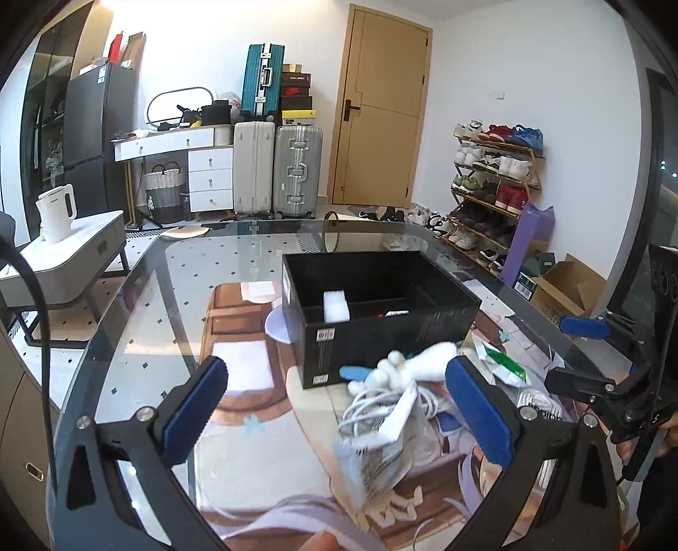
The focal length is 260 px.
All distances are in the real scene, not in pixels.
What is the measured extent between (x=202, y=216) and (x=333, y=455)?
2080 millimetres

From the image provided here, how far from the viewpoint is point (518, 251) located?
1.25 m

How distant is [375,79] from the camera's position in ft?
6.30

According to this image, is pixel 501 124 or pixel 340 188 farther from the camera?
pixel 340 188

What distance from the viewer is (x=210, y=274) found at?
36.6cm

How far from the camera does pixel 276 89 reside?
1.47 meters

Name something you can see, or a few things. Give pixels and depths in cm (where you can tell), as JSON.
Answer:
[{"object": "shoe rack", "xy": [495, 178]}, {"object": "red-and-white packet", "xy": [396, 314]}, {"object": "black box", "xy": [382, 338], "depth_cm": 20.6}, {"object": "white plush toy", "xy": [406, 366], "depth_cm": 19.8}, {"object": "white kettle", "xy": [55, 211]}, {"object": "printed mat", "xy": [254, 381], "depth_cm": 21.2}]

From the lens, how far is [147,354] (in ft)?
0.70

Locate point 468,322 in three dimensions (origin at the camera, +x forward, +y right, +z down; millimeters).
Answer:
(240, 134, 41)

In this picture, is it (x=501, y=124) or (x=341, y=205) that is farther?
(x=341, y=205)

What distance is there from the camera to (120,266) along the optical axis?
108.3cm

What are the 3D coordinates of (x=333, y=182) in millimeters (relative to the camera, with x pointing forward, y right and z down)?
(2419, -41, -972)

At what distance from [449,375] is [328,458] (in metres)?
0.12

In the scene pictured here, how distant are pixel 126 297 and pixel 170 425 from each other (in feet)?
1.14

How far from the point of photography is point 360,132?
220.7cm

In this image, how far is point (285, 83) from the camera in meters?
1.55

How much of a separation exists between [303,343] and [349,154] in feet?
8.13
